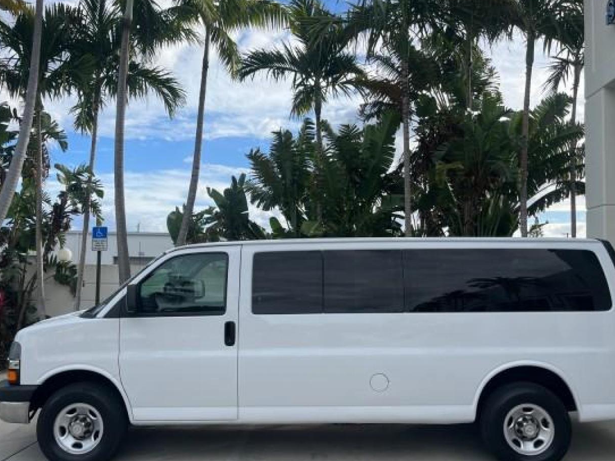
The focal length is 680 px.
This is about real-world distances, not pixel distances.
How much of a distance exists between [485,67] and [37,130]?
1063 centimetres

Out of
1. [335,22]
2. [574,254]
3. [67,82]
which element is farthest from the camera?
[67,82]

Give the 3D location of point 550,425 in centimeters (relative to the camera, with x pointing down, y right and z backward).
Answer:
(178, 222, -617)

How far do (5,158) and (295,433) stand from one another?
31.8 ft

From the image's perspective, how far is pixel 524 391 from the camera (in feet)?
20.3

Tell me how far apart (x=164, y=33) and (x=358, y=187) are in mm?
5485

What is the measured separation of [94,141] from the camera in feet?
55.0

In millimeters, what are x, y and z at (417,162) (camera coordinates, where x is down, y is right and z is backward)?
(-1409, 2287, -14177)

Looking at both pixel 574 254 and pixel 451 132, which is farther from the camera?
pixel 451 132

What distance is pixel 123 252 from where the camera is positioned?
14542 mm

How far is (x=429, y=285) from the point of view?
6.38 metres

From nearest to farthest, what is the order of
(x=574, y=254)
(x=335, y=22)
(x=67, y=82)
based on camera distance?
(x=574, y=254) < (x=335, y=22) < (x=67, y=82)

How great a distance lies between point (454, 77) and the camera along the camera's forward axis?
14541mm

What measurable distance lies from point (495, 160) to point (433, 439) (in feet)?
23.7

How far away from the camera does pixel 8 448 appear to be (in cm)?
725

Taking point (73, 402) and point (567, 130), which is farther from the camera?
point (567, 130)

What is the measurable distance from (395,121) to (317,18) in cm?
282

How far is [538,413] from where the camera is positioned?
6.20m

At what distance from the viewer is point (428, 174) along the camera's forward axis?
45.7 ft

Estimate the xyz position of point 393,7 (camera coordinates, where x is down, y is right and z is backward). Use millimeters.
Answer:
(-4053, 1561, -12363)

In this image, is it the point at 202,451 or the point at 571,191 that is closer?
the point at 202,451

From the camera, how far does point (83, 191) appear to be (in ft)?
51.0

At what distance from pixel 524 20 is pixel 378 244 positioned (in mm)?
7428
